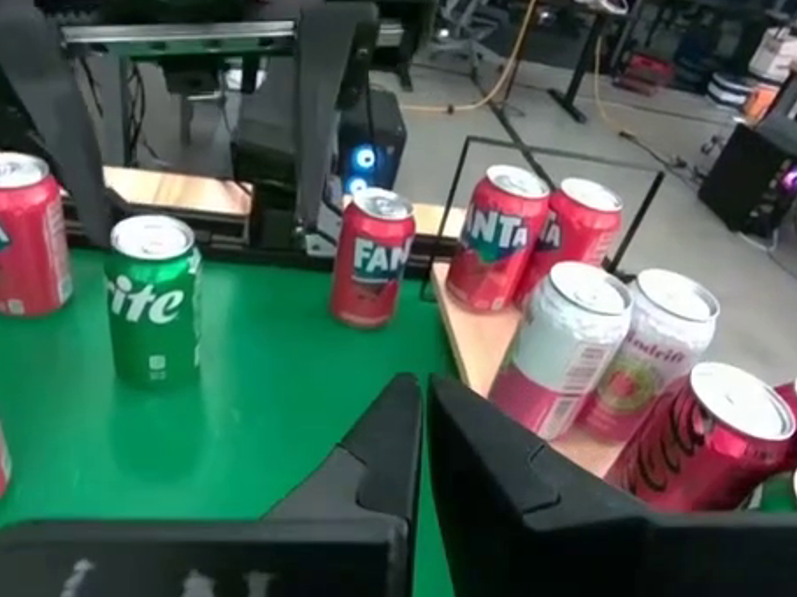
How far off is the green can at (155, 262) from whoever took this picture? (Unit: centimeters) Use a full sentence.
The z-distance from the camera to the green can at (155, 262) is 37.1 centimeters.
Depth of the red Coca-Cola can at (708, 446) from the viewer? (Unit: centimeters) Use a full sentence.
The estimated depth of the red Coca-Cola can at (708, 446) from the camera is 28.8 centimeters.
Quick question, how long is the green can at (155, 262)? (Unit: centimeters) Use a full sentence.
The estimate for the length of the green can at (155, 262) is 12.8 centimeters.
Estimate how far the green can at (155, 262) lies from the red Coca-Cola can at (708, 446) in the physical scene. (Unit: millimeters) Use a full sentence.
The vector from the red Coca-Cola can at (708, 446) to the green can at (155, 262) has a length of 339 millimeters.
